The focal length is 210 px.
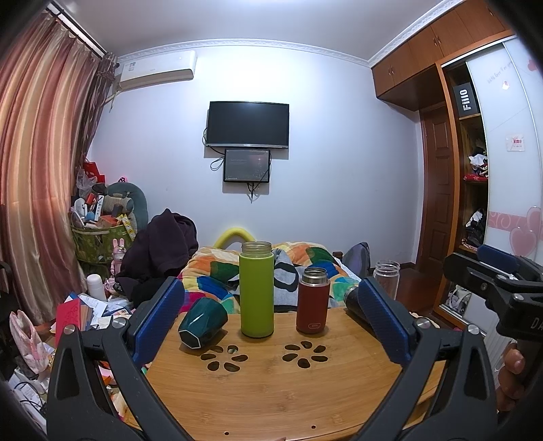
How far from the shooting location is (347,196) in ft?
6.515

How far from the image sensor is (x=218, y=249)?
3.606 ft

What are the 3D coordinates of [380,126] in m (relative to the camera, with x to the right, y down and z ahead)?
(1.226, -1.044, 1.953)

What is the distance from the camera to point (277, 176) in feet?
6.136

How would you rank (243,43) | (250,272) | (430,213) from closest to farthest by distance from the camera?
(250,272)
(243,43)
(430,213)

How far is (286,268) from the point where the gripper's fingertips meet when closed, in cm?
62.0

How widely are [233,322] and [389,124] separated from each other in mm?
2503

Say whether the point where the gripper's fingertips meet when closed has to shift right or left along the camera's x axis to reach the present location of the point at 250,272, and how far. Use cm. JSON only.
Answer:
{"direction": "left", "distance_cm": 3.6}

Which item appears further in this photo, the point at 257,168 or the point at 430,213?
the point at 430,213

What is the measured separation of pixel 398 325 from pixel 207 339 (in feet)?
1.067

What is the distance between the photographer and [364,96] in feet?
6.174

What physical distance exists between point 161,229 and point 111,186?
4.001 ft

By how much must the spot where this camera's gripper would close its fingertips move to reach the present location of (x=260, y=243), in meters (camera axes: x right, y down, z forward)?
(-0.020, 0.008, 0.230)

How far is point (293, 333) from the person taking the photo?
0.364 metres

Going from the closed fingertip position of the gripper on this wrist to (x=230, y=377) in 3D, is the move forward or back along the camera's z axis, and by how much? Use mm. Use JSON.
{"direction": "forward", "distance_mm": 105}

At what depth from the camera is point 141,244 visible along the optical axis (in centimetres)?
89.2

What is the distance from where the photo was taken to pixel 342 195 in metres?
1.978

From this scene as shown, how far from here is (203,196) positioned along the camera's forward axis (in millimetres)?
1803

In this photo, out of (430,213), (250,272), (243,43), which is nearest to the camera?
(250,272)

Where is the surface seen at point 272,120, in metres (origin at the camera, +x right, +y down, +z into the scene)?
(0.000, -0.891, 1.736)

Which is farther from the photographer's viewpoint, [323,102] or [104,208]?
[323,102]

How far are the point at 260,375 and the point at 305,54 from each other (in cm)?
253.2

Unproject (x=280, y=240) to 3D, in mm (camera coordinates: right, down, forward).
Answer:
(83, 202, 1950)

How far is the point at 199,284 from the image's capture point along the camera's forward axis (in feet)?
2.474

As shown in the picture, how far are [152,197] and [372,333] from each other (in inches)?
77.17

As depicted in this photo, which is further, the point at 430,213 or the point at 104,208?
the point at 430,213

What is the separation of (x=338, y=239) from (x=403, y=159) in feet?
4.174
